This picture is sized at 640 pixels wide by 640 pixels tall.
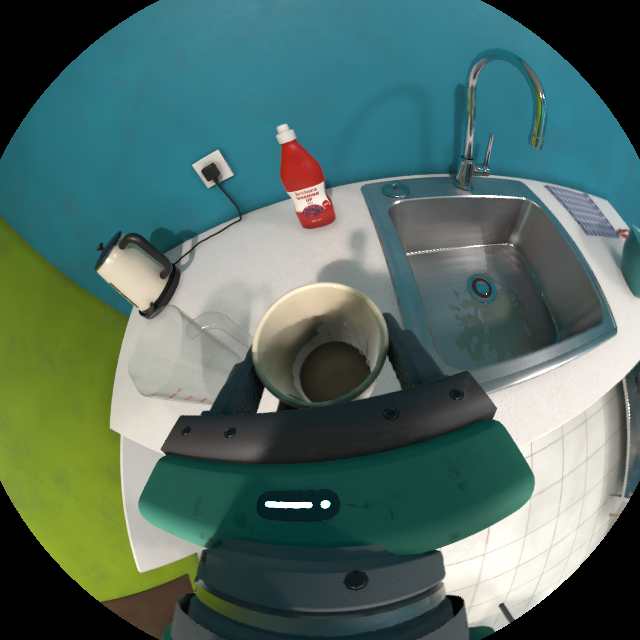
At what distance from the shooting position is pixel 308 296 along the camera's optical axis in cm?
14.6

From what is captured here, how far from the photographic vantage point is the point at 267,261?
42.1 centimetres

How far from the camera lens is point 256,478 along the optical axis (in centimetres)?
4.2

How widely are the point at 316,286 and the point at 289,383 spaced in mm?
78

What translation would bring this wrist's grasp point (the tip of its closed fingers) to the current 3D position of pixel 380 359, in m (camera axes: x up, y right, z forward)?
(-0.007, 0.029, -0.045)

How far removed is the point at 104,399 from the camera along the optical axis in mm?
721

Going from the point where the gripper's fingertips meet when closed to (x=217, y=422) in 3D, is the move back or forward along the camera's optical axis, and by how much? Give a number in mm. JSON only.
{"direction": "back", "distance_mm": 88}

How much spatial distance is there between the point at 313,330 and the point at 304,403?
0.09 m

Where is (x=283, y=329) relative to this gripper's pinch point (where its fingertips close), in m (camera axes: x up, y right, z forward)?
(0.006, -0.028, 0.004)

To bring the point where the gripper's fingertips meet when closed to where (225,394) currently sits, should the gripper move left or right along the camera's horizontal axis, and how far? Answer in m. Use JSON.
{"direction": "left", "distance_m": 0.050}

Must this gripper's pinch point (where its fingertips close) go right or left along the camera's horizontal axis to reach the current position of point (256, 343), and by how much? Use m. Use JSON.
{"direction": "left", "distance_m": 0.040}

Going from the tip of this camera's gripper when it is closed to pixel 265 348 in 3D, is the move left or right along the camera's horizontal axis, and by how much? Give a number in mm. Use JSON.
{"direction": "left", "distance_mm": 37}

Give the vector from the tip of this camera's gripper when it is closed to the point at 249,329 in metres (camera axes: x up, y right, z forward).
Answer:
(-0.003, -0.123, 0.207)

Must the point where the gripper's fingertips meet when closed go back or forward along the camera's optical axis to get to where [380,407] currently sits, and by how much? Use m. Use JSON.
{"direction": "back", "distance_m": 0.095}

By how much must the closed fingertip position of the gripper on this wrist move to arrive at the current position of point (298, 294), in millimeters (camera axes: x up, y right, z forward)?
(30, -16, -11)

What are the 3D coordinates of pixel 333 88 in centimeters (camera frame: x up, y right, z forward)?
(46.7, 2.7, 25.4)

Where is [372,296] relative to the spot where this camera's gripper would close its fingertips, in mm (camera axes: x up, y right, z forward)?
(49, 79, 171)

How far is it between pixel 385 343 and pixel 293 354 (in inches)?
3.73

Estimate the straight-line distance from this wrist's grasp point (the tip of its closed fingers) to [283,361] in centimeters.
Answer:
3.8

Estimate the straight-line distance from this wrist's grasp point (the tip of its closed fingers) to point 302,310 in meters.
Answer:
0.03
